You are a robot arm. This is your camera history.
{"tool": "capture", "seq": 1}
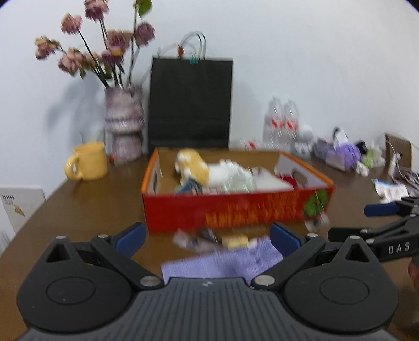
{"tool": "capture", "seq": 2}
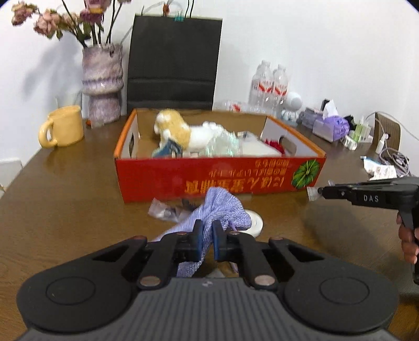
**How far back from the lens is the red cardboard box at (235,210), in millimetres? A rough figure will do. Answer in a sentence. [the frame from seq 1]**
The distance from the camera to the red cardboard box at (235,210) is 283 millimeters.

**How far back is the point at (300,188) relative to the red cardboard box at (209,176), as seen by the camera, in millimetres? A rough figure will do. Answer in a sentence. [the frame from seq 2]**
Behind the red cardboard box at (209,176), at a greater camera distance, sits the point at (300,188), by 62 millimeters.

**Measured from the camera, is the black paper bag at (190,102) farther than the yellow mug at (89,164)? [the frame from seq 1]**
yes

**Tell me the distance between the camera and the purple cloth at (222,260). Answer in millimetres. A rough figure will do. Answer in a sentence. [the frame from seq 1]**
The camera is separated from the purple cloth at (222,260) by 225 millimeters.

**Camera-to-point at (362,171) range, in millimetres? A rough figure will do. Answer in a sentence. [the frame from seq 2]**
The estimated depth of the point at (362,171) from the camera is 439 millimeters.

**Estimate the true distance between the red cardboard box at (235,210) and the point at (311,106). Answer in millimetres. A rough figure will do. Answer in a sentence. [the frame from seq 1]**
The point at (311,106) lies at a distance from the red cardboard box at (235,210) of about 700 millimeters.

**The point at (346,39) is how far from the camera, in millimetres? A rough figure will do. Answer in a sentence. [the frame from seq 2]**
Looking through the camera, the point at (346,39) is about 595 millimeters away.

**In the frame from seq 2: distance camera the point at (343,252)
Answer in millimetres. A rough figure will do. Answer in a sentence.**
Measured from the camera, the point at (343,252) is 208 millimeters away.

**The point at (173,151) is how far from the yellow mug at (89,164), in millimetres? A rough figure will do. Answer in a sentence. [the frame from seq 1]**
The Euclidean distance from the yellow mug at (89,164) to the point at (173,151) measures 224 millimeters.

